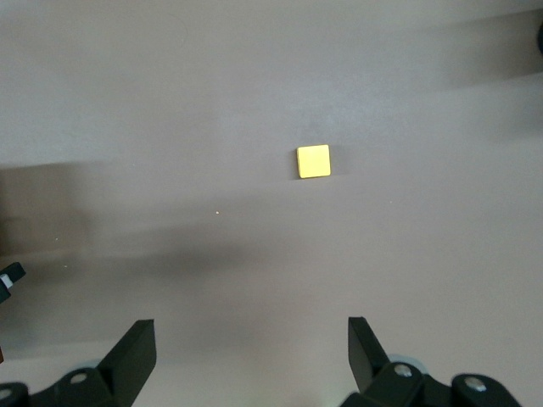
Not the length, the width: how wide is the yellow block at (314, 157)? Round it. 0.05 metres
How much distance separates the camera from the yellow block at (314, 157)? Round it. 0.53 metres
